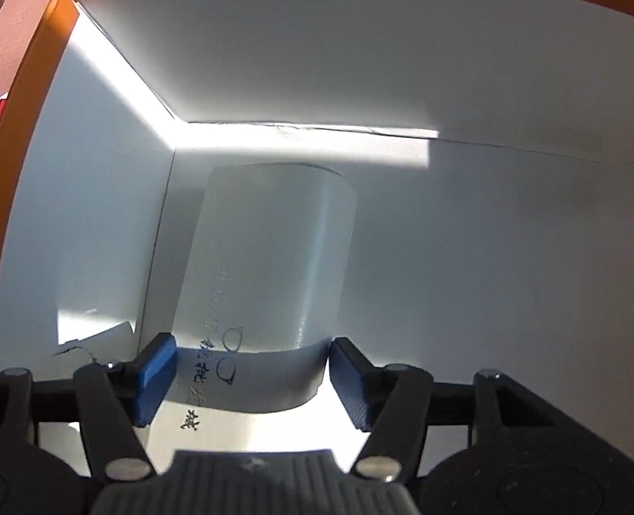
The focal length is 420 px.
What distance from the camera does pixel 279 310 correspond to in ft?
0.421

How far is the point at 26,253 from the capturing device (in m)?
0.117

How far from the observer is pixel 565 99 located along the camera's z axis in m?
0.148

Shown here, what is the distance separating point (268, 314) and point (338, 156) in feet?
0.324

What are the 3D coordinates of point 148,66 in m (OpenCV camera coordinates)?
(-0.064, -0.075, 0.146)

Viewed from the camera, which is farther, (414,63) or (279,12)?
(414,63)

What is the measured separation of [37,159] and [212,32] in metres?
0.074

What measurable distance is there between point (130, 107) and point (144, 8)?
0.071 m

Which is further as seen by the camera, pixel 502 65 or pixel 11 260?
pixel 502 65

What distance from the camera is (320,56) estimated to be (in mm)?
142

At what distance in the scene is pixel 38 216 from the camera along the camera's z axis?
12.3cm

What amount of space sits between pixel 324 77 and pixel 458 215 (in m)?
0.086

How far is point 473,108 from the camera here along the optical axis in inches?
6.63

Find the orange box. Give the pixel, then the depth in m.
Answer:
[34, 101], 0.112 m

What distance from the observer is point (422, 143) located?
0.642 ft

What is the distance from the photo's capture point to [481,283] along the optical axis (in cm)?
18.2

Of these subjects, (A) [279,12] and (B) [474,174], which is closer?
(A) [279,12]

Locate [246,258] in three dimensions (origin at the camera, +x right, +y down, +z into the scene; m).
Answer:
(-0.022, 0.000, 0.135)
